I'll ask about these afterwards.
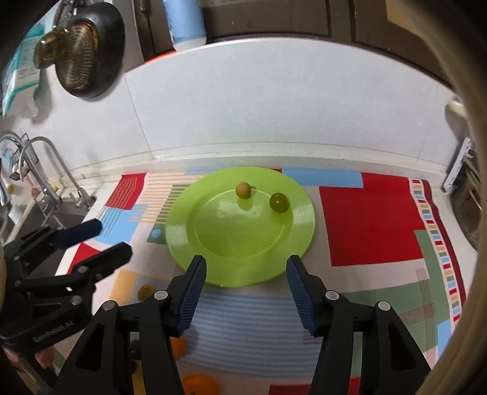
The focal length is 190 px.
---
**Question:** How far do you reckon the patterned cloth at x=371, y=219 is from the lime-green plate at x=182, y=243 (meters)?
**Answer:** 0.29 m.

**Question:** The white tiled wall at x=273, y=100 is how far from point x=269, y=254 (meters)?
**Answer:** 0.23 m.

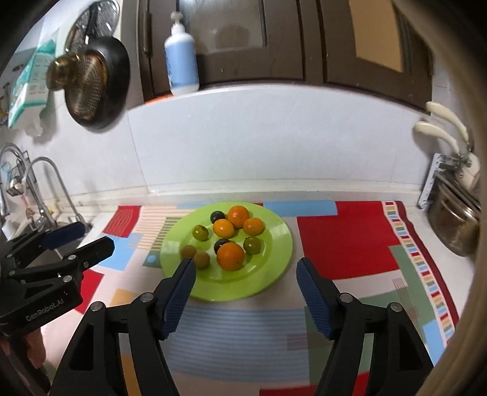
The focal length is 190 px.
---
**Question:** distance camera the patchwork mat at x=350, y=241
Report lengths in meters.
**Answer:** 0.30 m.

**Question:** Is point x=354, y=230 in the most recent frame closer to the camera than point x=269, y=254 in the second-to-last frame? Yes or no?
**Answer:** No.

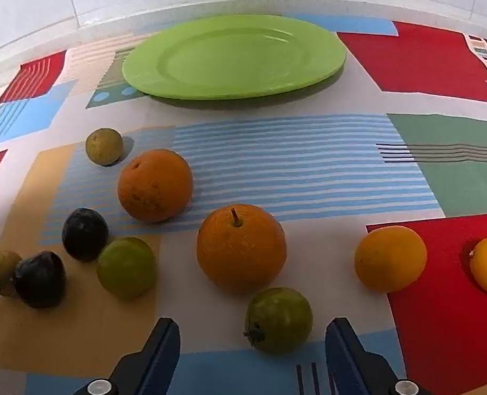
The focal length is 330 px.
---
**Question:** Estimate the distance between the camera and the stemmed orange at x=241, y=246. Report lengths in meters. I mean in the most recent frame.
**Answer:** 0.13 m.

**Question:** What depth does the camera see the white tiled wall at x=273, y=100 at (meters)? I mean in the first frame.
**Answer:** 0.26 m.

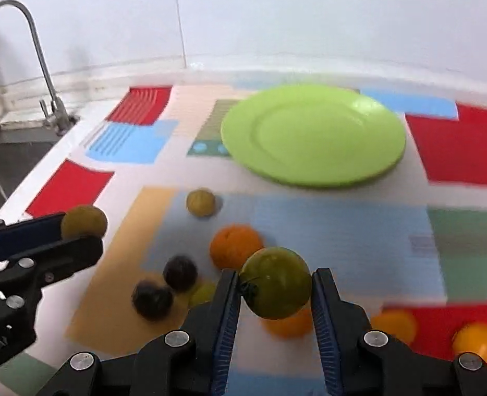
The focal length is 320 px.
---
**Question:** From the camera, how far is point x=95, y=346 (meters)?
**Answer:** 0.21 m.

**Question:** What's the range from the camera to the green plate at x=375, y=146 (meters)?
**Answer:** 0.34 m.

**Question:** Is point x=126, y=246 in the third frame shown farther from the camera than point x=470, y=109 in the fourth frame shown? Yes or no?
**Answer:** No.

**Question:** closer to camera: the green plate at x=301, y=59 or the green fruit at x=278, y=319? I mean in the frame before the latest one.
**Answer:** The green fruit.

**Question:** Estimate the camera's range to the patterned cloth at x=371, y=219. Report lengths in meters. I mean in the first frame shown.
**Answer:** 0.25 m.

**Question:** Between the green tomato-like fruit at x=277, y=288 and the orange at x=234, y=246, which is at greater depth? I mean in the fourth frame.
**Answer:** The orange.

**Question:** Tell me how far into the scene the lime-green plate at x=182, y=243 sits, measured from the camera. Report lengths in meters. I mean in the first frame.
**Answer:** 0.25 m.

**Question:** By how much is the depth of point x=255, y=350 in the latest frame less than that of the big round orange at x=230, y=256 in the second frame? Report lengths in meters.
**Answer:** 0.05 m.

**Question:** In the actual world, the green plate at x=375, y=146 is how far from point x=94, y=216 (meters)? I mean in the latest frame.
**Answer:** 0.30 m.

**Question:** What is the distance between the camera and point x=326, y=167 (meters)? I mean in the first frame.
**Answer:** 0.32 m.

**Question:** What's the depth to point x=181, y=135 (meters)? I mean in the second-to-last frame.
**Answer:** 0.23 m.

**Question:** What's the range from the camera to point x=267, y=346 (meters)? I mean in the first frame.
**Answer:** 0.16 m.

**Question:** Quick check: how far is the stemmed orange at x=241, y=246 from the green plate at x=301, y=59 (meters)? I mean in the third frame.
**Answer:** 0.23 m.

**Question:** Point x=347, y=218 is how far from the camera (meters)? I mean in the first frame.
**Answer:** 0.26 m.

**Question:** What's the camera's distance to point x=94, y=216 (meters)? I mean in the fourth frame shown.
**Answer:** 0.16 m.

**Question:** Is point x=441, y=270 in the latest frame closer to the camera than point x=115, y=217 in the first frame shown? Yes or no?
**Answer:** Yes.

